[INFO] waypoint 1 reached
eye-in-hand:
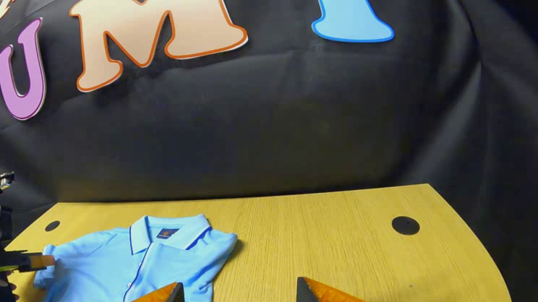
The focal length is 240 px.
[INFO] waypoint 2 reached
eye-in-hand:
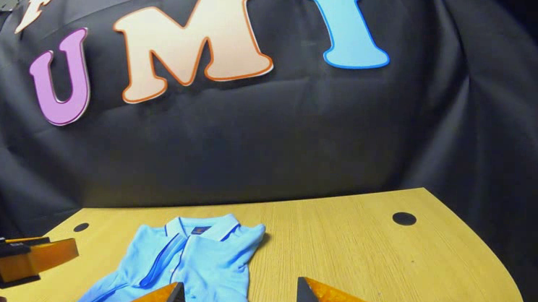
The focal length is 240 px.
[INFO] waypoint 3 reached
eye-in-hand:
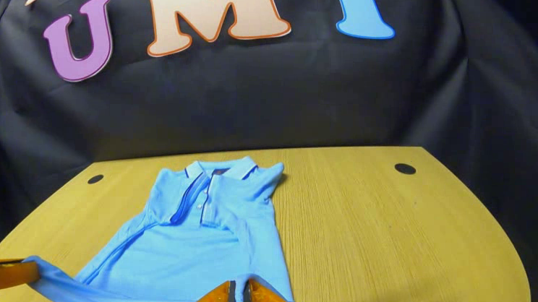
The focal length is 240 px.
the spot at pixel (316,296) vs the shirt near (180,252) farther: the shirt near (180,252)
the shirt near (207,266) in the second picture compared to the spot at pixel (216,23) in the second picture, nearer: the shirt near (207,266) in the second picture
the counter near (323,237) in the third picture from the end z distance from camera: 364mm
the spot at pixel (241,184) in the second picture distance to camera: 585mm
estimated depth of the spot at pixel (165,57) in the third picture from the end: 372mm
